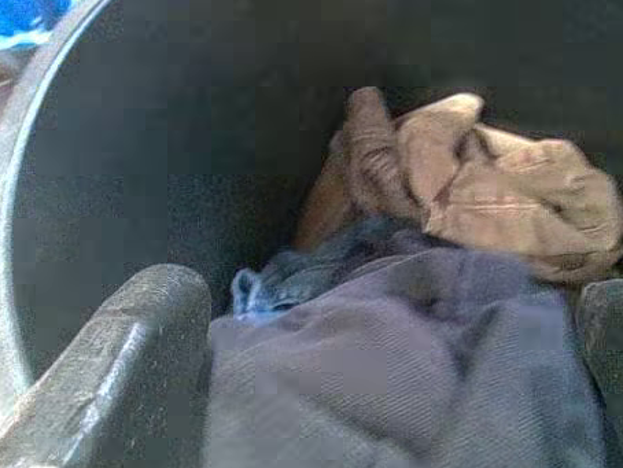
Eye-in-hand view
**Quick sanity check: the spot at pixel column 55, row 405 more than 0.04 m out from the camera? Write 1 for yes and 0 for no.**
1

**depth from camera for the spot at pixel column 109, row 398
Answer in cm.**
Looks like 6 cm.

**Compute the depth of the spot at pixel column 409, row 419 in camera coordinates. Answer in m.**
I'd estimate 0.10 m.

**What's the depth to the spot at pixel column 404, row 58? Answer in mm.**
About 325 mm.

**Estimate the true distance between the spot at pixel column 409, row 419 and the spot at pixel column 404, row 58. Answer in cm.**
Around 26 cm, point to point.

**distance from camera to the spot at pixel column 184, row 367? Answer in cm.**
The depth is 9 cm.

